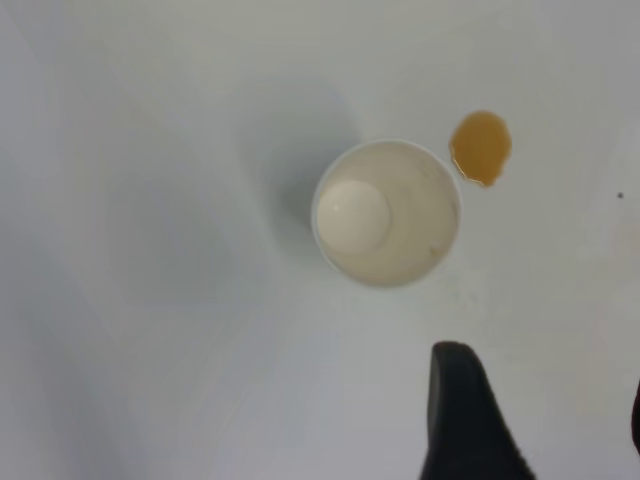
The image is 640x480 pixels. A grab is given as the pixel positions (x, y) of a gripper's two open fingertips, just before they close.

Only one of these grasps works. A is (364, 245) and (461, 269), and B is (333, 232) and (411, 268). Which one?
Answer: A

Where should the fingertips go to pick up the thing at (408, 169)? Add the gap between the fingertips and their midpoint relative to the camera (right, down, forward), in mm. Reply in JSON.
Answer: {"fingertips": [[384, 232], [461, 270]], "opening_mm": 65, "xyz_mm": [70, 3, 448]}

